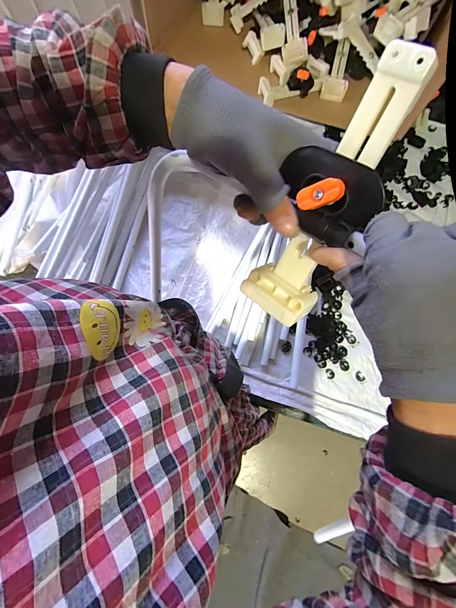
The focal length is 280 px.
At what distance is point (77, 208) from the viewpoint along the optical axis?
615 millimetres

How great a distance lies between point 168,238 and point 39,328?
0.588 metres

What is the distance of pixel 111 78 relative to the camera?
189 millimetres

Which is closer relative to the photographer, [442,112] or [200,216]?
[200,216]

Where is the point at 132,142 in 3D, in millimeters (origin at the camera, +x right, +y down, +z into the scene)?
(-75, -128, 225)

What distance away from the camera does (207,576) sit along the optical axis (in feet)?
0.491

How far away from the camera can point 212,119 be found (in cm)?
19.1

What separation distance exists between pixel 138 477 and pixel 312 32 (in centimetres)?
105.5

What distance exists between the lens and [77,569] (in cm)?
11.2

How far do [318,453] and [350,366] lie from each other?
80.8 centimetres

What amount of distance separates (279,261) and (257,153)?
0.098 m

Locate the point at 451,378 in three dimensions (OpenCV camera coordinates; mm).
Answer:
(116, 38, 147)

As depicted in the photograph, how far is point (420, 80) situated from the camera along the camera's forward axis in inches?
6.79

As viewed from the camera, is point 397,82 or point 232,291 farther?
point 232,291

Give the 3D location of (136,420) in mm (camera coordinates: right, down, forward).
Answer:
(-52, 66, 161)

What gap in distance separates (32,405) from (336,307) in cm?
61.6

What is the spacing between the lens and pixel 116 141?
0.216 meters

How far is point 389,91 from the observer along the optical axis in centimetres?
18.5

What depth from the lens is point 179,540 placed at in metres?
0.153

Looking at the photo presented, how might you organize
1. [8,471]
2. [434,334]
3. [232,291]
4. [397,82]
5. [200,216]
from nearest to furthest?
[8,471] < [434,334] < [397,82] < [232,291] < [200,216]

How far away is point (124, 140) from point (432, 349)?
247 mm

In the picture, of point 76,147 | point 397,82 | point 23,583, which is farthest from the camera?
point 76,147
